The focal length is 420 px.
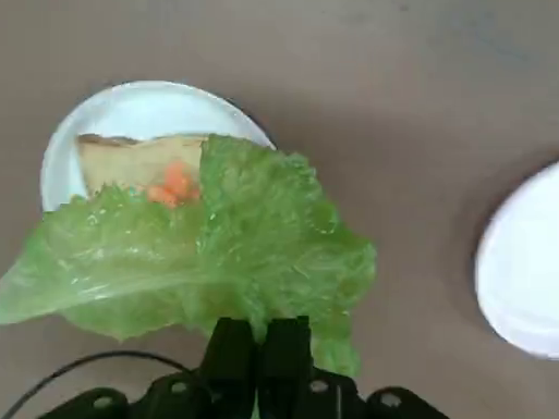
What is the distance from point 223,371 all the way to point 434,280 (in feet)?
0.937

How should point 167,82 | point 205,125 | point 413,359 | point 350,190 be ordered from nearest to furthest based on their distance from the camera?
1. point 167,82
2. point 205,125
3. point 350,190
4. point 413,359

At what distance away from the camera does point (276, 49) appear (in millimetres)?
294

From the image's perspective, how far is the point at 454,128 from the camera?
31.0 cm

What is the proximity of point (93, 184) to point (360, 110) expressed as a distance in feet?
0.662

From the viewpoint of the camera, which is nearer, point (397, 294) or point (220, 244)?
point (220, 244)

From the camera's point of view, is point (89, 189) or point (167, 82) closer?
point (167, 82)

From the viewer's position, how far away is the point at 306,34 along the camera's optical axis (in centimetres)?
29.0

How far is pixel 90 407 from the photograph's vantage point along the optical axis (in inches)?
3.75

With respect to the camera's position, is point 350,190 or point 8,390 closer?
point 350,190

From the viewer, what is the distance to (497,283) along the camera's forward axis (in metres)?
0.340

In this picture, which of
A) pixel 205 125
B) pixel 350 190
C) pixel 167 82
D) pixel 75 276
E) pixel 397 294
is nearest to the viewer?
pixel 75 276

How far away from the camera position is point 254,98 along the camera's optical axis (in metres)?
0.306

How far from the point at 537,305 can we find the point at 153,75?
1.182ft

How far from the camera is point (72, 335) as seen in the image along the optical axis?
383 mm

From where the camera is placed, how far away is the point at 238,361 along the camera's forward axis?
0.379 ft

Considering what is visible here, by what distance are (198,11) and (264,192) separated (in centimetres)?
19.4

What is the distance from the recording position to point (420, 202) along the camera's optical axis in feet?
1.087

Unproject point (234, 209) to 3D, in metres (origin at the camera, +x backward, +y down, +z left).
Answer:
(-0.150, 0.000, 0.016)

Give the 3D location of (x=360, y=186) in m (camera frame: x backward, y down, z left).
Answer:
(-0.328, -0.018, -0.063)

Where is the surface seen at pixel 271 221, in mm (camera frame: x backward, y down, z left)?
(-150, 4, 3)

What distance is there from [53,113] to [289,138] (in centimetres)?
17.5

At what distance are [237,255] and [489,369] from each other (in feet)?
1.139
